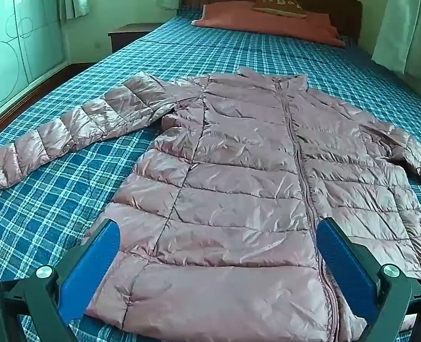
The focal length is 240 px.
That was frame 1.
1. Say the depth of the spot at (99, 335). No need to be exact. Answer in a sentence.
The distance between the lens and the spot at (99, 335) is 0.18 metres.
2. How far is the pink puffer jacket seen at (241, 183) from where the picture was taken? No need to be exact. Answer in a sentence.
Relative to the camera, the pink puffer jacket seen at (241, 183) sits at a depth of 0.32 metres.
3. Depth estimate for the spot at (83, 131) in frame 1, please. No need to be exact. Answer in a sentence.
Relative to the camera, the spot at (83, 131) in frame 1 sits at a depth of 0.40 metres.
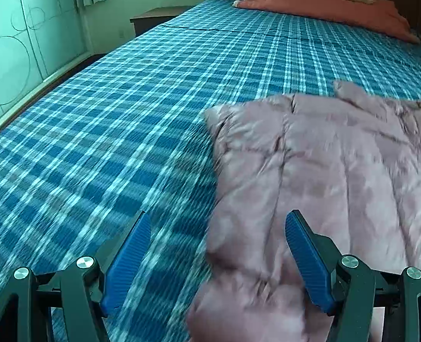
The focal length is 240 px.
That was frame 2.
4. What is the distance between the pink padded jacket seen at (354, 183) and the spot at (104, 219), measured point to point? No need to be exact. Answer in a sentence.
The 3D distance between the pink padded jacket seen at (354, 183) and the spot at (104, 219) comes to 0.20 metres.
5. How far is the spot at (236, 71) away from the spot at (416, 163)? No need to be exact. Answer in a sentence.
distance from the spot at (236, 71) to the spot at (416, 163) is roughly 0.30 metres
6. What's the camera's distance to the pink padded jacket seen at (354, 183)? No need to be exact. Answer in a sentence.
From where the picture was taken, the pink padded jacket seen at (354, 183) is about 0.16 metres away.
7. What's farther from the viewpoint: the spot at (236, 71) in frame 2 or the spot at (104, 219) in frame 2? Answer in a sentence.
Between the spot at (236, 71) in frame 2 and the spot at (104, 219) in frame 2, the more distant from the lens is the spot at (236, 71) in frame 2.
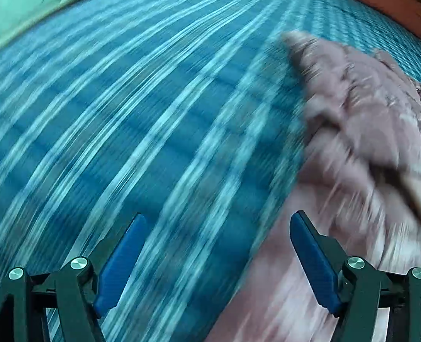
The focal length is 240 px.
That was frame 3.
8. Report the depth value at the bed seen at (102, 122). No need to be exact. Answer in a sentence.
The bed seen at (102, 122) appears at a camera distance of 0.16 metres.
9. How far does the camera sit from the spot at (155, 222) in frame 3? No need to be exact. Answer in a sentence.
The depth at the spot at (155, 222) in frame 3 is 0.14 metres.
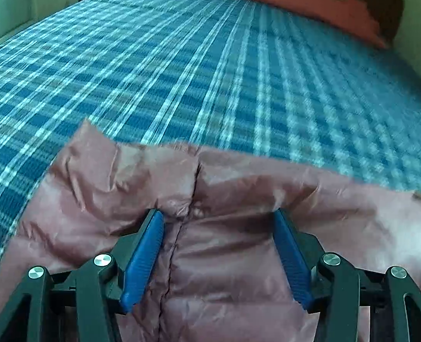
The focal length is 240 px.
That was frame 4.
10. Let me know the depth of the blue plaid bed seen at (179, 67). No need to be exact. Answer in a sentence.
The blue plaid bed seen at (179, 67) lies at roughly 0.28 metres from the camera.
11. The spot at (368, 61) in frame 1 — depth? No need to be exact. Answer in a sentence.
The distance between the lens and the spot at (368, 61) in frame 1 is 1.14 metres.
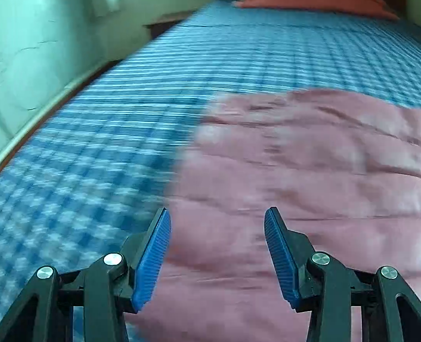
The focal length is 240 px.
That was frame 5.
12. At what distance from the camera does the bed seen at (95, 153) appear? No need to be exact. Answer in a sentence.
From the viewpoint of this photo, the bed seen at (95, 153) is 0.32 metres away.
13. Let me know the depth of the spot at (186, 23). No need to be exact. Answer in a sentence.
The distance from the camera to the spot at (186, 23) comes out to 0.86 metres.
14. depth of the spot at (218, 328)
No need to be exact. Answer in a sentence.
The range from the camera to the spot at (218, 328) is 0.14 metres.
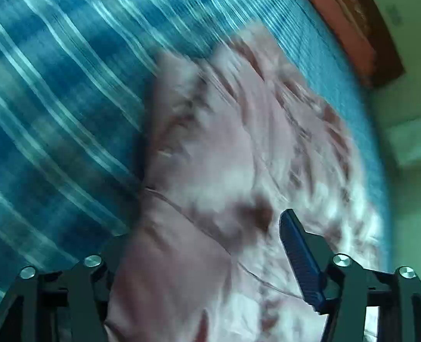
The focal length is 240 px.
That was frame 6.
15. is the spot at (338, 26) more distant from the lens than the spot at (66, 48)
Yes.
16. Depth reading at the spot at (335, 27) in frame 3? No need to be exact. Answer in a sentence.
From the lens, the spot at (335, 27) in frame 3 is about 0.37 metres away.
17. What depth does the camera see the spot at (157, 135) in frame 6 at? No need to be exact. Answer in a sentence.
The spot at (157, 135) in frame 6 appears at a camera distance of 0.13 metres.
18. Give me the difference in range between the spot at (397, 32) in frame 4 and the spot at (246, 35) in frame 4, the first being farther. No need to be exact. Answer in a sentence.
The difference in camera distance, the spot at (397, 32) in frame 4 minus the spot at (246, 35) in frame 4, is 0.64 metres.
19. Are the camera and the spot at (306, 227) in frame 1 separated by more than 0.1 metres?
Yes.
